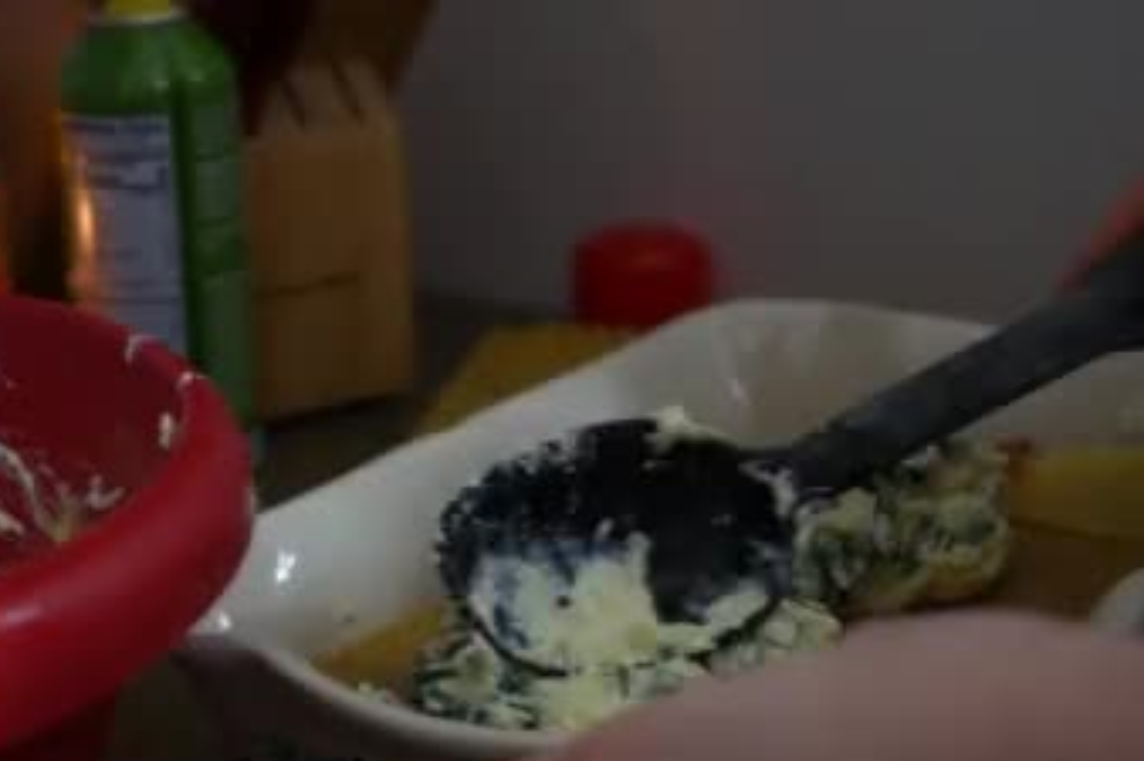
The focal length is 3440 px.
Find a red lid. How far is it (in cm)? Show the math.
Position in the image: (641, 275)
Edges: (573, 285), (712, 265)
Apparent size = sqrt((712 - 573)^2 + (285 - 265)^2) = 140 px
Physical size ≈ 5.5 cm
Depth = focal length * physical size / apparent size = 3440 * 5.5 / 140 = 135.1 cm
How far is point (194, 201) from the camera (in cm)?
121.7
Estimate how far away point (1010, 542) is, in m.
1.063
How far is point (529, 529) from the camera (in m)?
1.031
